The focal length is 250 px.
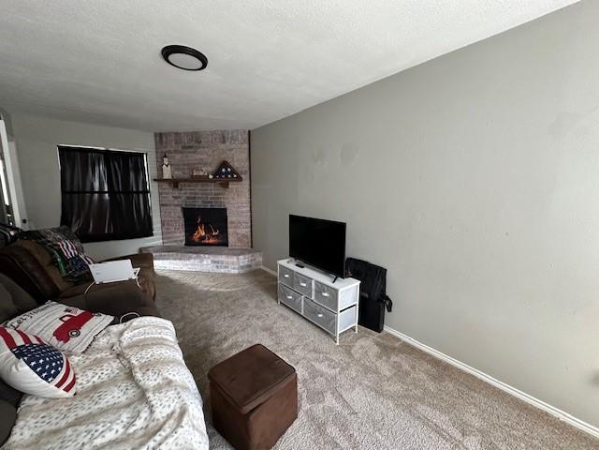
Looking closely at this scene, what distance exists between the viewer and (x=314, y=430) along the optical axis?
1.42 m

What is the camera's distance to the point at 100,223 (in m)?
4.01

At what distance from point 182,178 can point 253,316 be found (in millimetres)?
2790

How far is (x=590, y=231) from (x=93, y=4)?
2973 millimetres

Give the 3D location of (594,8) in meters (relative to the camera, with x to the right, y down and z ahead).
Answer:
(1.54, -1.13, 1.29)

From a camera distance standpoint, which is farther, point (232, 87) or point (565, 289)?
point (232, 87)

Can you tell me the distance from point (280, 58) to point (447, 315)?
238cm

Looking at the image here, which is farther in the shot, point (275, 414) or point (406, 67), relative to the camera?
point (406, 67)

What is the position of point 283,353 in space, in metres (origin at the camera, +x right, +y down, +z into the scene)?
(-0.14, 1.08, 2.08)

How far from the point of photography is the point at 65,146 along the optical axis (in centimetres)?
364

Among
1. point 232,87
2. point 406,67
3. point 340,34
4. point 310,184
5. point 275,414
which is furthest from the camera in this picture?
point 310,184

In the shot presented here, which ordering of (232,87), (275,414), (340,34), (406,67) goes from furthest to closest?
1. (232,87)
2. (406,67)
3. (340,34)
4. (275,414)

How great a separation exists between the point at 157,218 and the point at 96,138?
1509 millimetres

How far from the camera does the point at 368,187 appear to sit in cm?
243

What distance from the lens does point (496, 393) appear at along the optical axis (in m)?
1.70

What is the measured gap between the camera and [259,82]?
2.30 metres

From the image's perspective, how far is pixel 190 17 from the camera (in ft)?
4.63

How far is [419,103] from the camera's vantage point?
2.00 m

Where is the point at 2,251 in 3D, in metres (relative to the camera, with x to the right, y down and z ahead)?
(-2.25, 0.20, 1.87)

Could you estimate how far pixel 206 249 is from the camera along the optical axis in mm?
4266

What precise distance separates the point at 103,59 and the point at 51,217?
299cm

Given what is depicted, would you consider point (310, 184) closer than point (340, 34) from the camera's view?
No

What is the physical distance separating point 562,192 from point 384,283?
1.39 meters
